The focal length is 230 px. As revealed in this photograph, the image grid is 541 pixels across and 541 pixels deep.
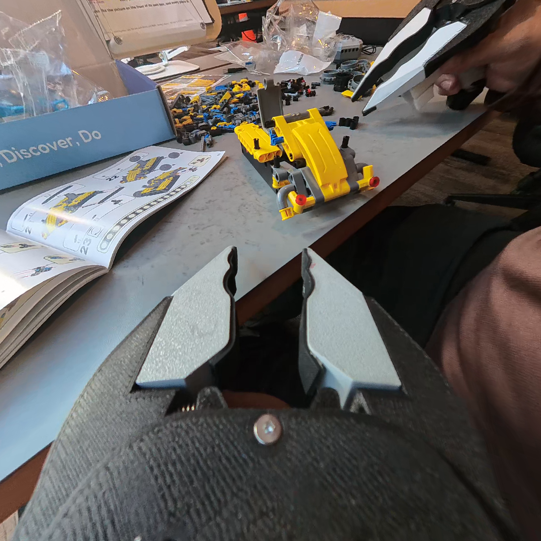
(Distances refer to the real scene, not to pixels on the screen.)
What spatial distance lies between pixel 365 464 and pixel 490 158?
2.070 m

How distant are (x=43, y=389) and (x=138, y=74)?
0.386 metres

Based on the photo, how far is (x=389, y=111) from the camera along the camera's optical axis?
32.2cm

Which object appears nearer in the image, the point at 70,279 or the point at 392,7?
the point at 70,279

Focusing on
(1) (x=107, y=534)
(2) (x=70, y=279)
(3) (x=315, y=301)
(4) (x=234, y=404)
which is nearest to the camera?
(1) (x=107, y=534)

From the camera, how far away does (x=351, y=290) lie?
0.317 feet

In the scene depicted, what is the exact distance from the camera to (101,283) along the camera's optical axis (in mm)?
162

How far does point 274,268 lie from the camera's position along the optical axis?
0.160 m

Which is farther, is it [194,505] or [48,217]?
[48,217]

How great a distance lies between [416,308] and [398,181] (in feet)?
0.466

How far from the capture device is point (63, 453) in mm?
49

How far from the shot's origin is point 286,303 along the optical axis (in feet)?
1.757

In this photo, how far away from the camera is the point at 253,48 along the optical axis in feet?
1.536

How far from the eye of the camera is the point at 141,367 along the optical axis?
66mm

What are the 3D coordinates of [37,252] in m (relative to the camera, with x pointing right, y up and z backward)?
(-0.164, 0.013, -0.160)

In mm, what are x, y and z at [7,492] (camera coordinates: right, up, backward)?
(-117, -99, -101)

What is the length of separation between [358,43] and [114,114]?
0.530 m

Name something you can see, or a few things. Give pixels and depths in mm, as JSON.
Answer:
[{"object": "open instruction booklet", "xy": [96, 204], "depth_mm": 201}]
